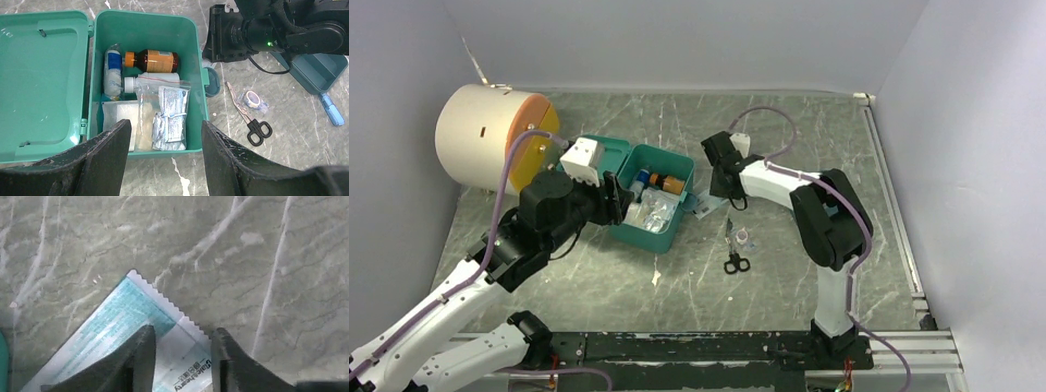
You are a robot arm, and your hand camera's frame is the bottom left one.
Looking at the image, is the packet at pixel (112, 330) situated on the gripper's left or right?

left

